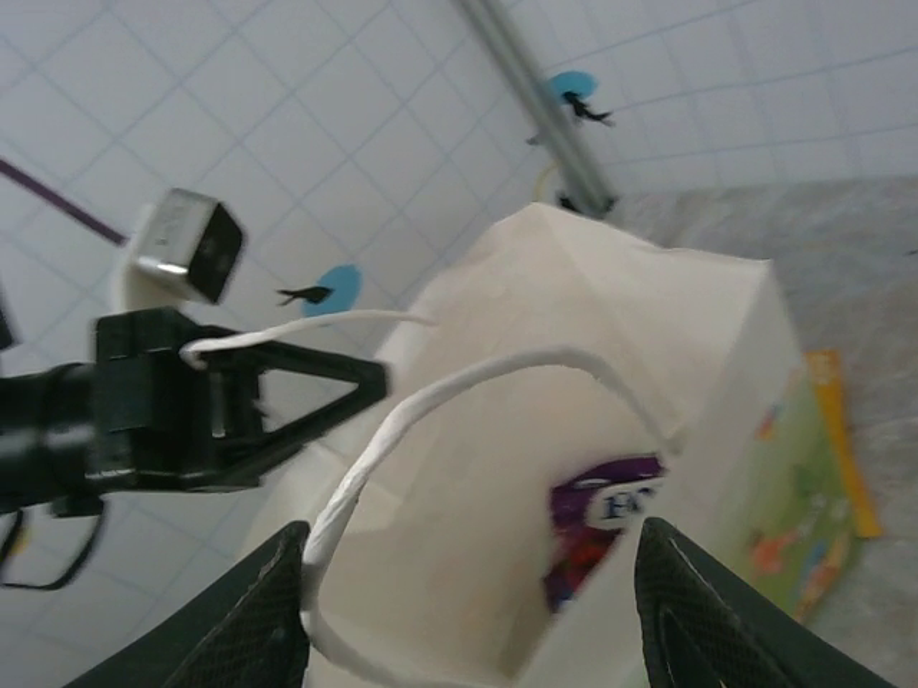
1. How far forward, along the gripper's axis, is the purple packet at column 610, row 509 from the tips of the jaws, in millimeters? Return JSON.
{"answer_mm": 202}
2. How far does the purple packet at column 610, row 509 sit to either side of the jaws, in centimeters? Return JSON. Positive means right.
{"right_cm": 8.7}
